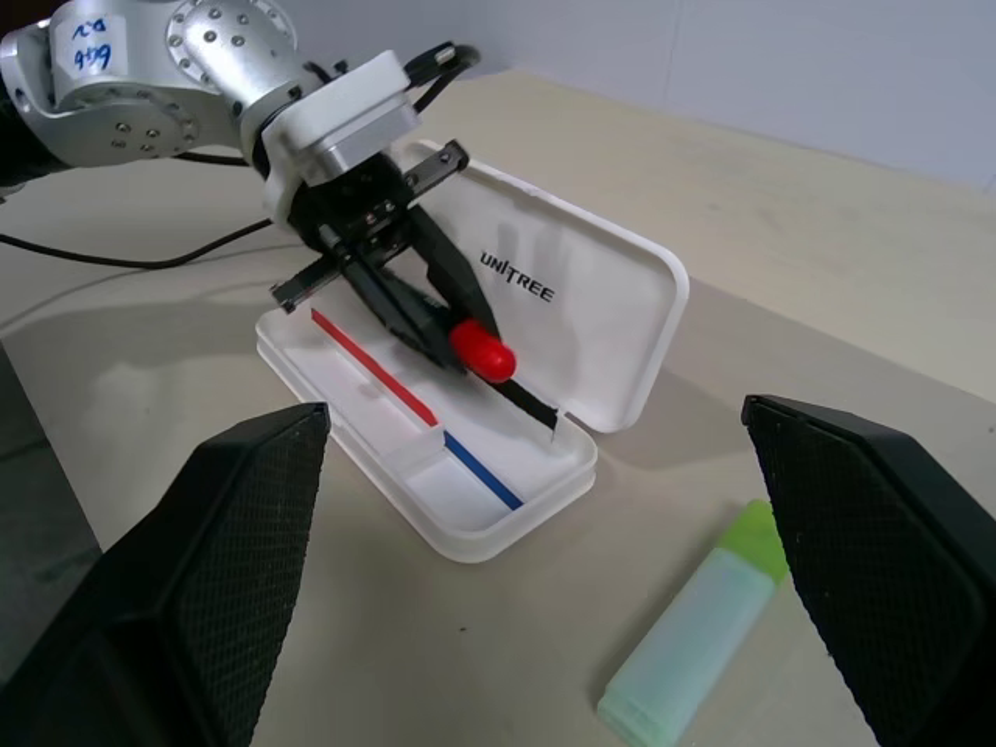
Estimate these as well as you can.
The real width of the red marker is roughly 1.8 centimeters.
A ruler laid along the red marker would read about 3.4 centimeters.
